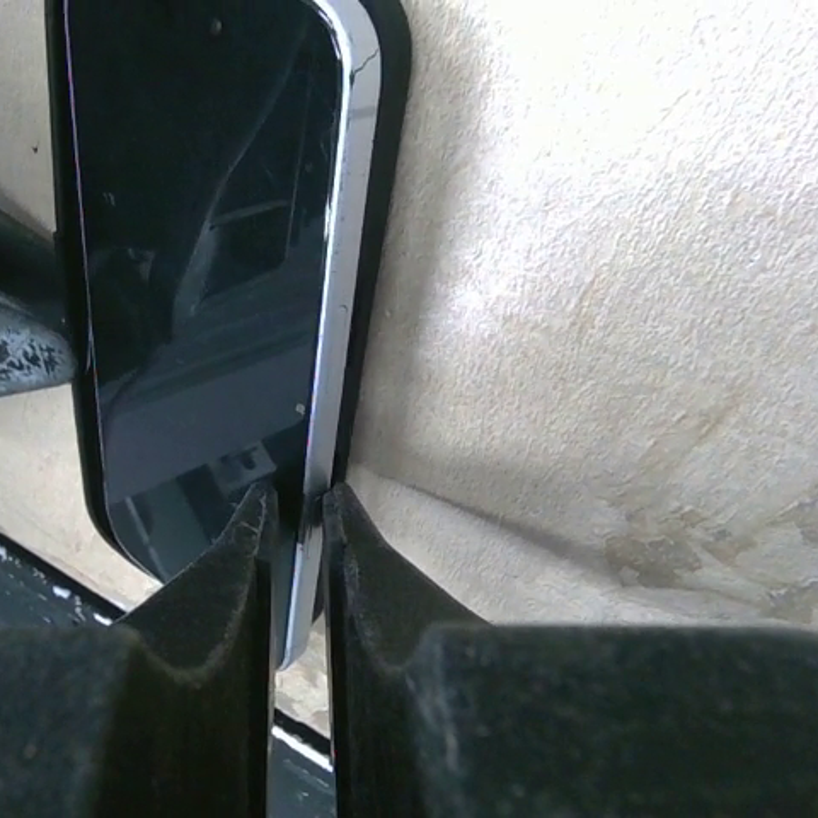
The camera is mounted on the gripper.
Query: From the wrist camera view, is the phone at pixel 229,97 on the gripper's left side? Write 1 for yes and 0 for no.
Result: 1
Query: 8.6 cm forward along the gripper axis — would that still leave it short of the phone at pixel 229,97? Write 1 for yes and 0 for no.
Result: 0
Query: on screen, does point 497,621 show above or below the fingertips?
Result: below
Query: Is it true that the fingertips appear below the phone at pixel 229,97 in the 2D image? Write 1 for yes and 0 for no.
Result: 1
